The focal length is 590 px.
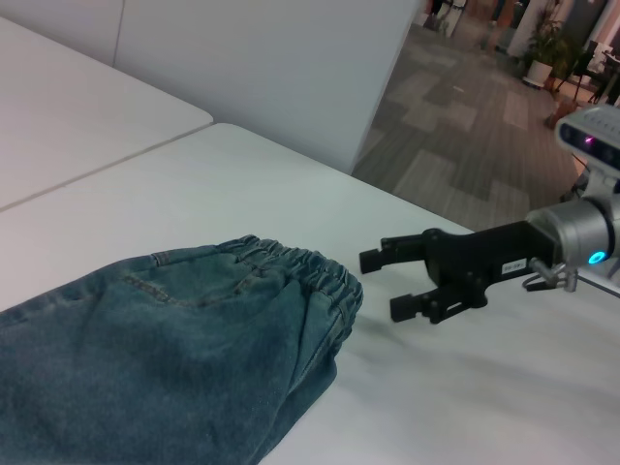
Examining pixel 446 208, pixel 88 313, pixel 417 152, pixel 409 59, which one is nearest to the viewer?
pixel 88 313

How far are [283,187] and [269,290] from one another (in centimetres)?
22.3

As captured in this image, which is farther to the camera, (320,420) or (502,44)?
(502,44)

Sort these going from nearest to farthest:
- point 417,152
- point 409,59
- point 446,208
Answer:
point 446,208
point 417,152
point 409,59

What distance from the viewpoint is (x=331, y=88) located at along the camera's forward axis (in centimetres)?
75.4

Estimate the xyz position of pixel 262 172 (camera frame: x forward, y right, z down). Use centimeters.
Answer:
(68.6, -4.8, -7.2)

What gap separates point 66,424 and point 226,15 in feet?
1.884

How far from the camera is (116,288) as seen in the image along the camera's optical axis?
0.427 metres

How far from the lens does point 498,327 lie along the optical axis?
559 mm

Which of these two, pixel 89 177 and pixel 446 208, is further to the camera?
pixel 446 208

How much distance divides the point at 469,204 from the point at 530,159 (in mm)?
994

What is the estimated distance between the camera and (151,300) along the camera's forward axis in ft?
1.394

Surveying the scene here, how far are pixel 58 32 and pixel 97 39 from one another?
0.060m

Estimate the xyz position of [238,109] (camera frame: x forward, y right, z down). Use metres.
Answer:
(0.801, -0.088, -0.169)

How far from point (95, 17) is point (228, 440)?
66.1cm

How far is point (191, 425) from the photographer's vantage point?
0.344m

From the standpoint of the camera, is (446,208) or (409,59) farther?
(409,59)

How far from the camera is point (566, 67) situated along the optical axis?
14.433 feet

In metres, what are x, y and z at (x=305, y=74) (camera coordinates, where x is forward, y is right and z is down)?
(0.755, 0.003, -0.205)

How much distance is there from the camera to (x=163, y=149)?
2.152 feet

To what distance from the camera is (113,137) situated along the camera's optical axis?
2.114ft

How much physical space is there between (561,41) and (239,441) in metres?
4.744

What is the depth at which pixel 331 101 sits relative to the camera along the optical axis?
2.495 ft
